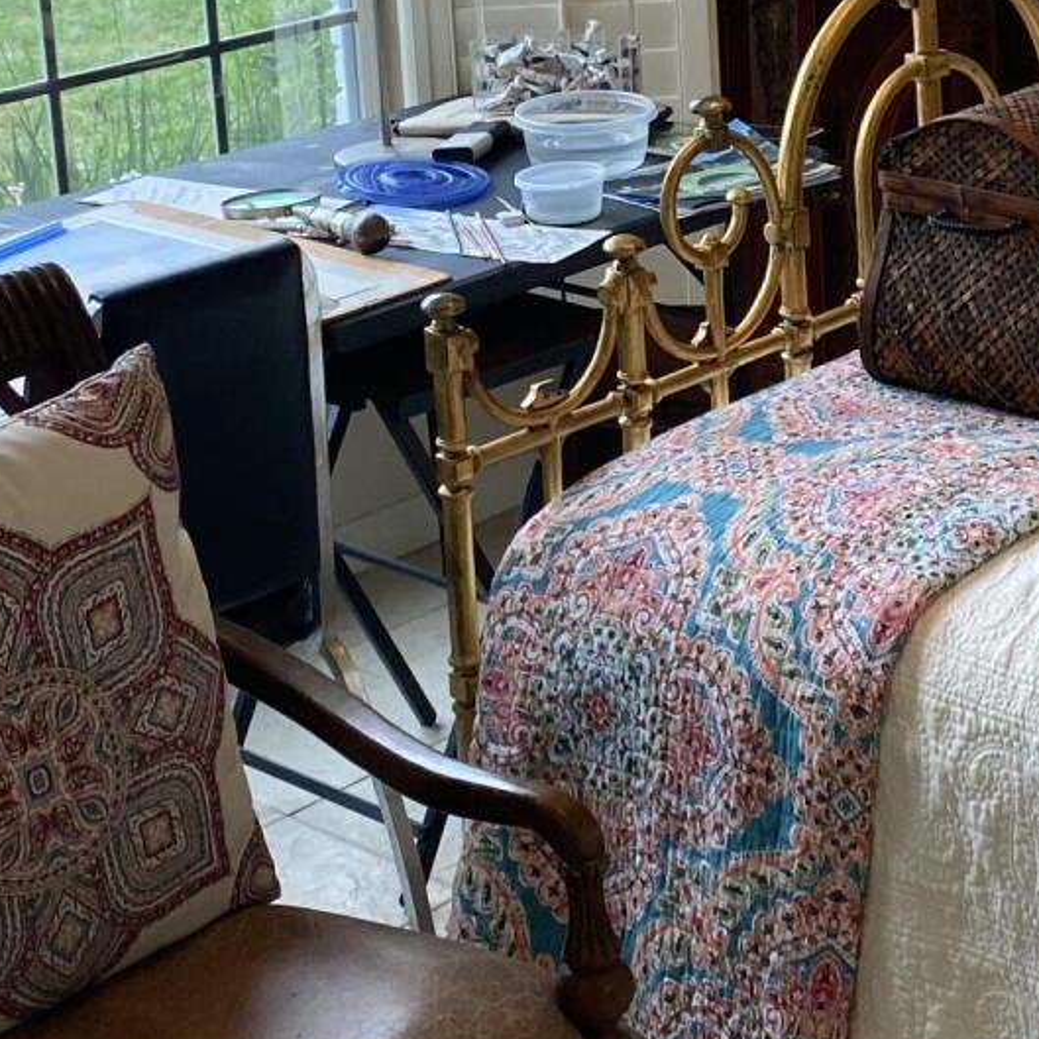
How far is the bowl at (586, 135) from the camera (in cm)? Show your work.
Edges: (512, 120), (656, 120)
Physical size ≈ 16.2 cm
Size in pixels = 656 − 512 = 144 px
Focal length ≈ 2950 px
Depth = focal length × physical size / size in pixels = 2950 × 16.2 / 144 = 331.9 cm
